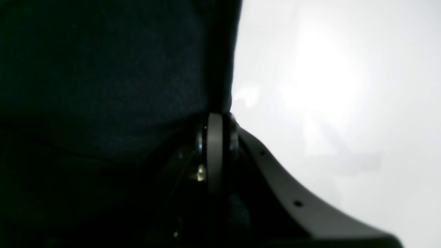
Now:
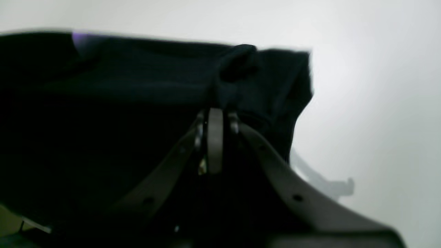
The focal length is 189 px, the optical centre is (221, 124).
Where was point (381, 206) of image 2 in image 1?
out of view
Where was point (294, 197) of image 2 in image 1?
on the gripper
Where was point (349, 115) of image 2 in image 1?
out of view
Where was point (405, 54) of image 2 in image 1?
out of view
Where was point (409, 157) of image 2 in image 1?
out of view
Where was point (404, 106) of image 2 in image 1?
out of view
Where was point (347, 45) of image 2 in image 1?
out of view
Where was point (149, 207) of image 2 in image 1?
on the gripper
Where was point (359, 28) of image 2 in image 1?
out of view
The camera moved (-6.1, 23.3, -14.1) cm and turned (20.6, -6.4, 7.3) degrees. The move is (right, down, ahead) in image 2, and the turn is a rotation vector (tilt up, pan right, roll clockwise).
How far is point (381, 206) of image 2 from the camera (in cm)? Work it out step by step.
Same point in image 1: out of view, so can't triangulate
Depth by eye ≈ 16.7 cm
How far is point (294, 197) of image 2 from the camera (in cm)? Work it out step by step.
Same point in image 1: it moves with the camera, so can't triangulate
Depth by eye ≈ 5.7 cm
